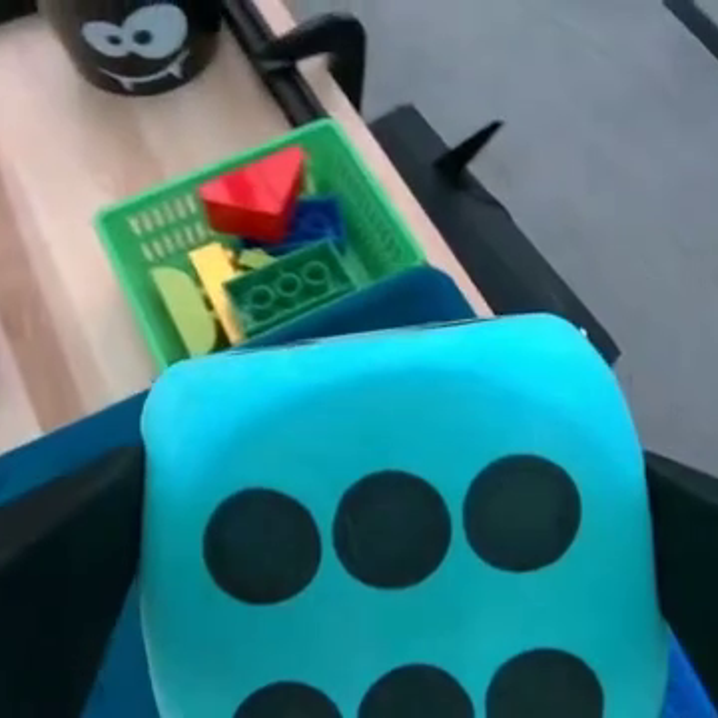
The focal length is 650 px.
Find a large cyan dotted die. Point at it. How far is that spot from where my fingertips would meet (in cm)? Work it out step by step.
Where the fingertips would meet: at (389, 472), depth ≈ 10.9 cm
Large cyan dotted die: at (385, 521), depth ≈ 9.2 cm
Forward = object depth - fingertip depth = 9.2 - 10.9 = -1.7 cm
Right of the fingertips ≈ -0.2 cm
Down from the fingertips ≈ 0.4 cm
Total distance = √(forward² + right² + down²) = √((-1.7)² + (-0.2)² + 0.4²) = 1.8 cm
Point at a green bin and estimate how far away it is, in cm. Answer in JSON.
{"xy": [268, 238], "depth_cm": 37.8}
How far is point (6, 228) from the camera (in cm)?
41.8
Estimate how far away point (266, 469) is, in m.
0.092
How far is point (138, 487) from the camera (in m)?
0.098
